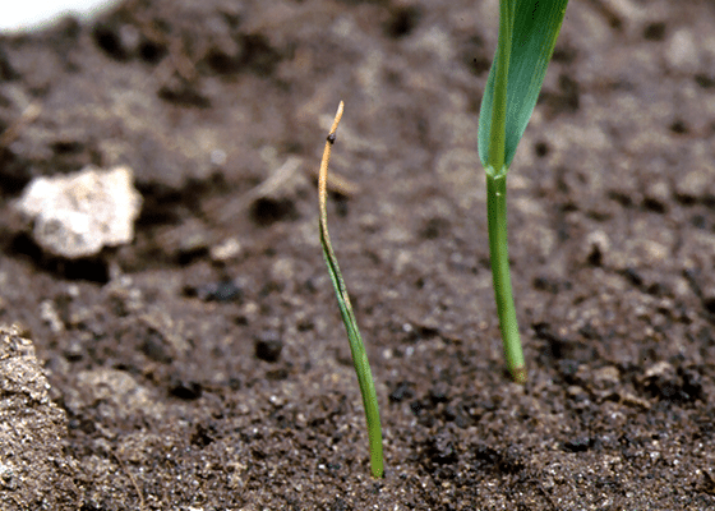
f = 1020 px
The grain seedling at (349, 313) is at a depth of 5.7 in.
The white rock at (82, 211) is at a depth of 7.8 in.
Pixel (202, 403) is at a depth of 6.8 in.
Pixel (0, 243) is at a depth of 7.9 in.
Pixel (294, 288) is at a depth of 7.7 in.
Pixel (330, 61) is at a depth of 9.5 in.
